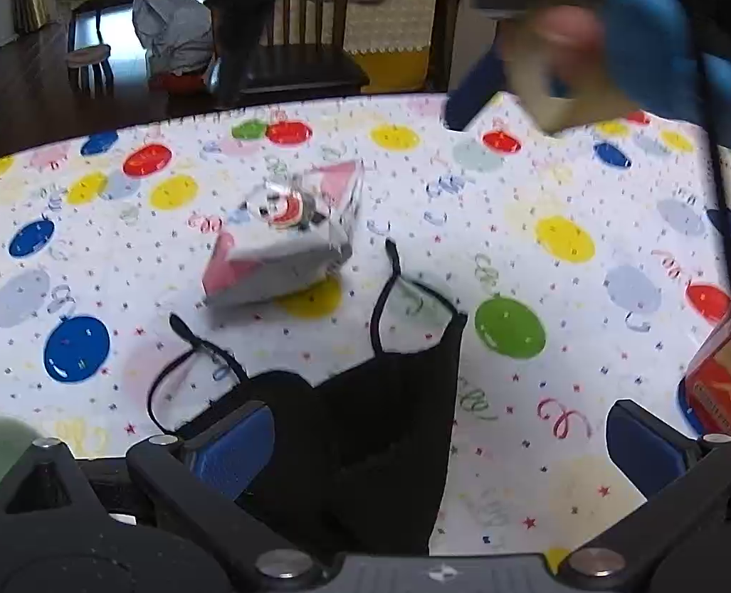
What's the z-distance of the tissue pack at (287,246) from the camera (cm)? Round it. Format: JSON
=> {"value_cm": 26}
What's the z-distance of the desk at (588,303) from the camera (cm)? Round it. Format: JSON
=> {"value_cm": 29}
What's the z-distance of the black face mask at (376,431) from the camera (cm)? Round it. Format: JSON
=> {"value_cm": 23}
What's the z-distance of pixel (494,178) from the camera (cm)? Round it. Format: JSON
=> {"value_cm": 39}
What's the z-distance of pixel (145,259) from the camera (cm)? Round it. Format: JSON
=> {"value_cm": 32}
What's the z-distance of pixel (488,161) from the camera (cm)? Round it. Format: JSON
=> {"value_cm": 41}
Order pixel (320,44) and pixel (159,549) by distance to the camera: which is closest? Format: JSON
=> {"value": "pixel (159,549)"}
